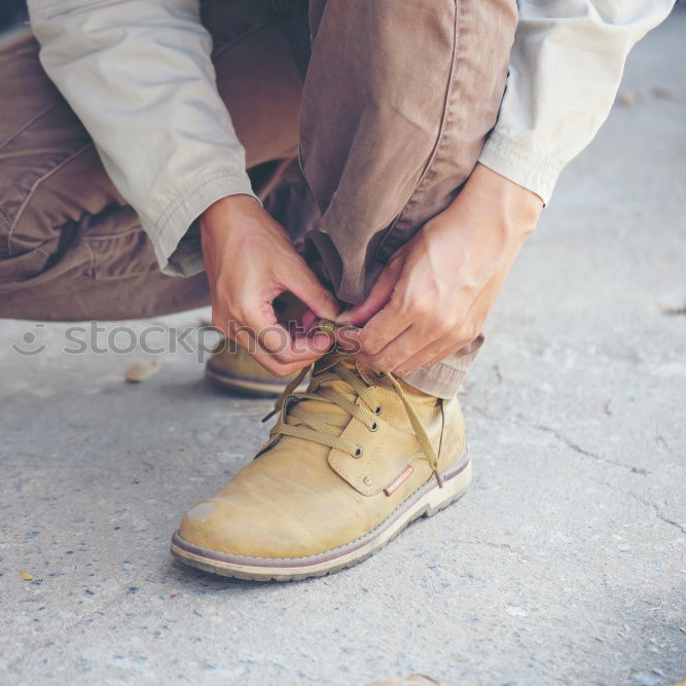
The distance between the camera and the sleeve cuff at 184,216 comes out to 119.3 centimeters.
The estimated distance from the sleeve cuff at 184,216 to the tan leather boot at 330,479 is 24.8 centimeters.
